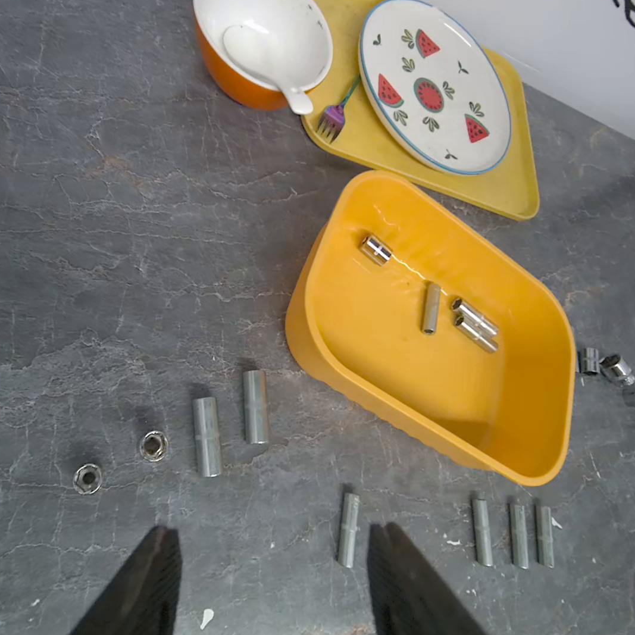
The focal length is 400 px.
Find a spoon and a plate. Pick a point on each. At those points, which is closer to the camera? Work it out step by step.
Spoon: at (247, 44), depth ≈ 35.5 cm
Plate: at (433, 85), depth ≈ 44.9 cm
Comparison: 35.5 < 44.9
Closer to the camera: spoon
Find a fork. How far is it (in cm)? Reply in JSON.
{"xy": [330, 125], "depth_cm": 37.9}
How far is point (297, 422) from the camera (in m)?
0.30
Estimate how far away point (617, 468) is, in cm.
42.6
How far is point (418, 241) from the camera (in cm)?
35.5
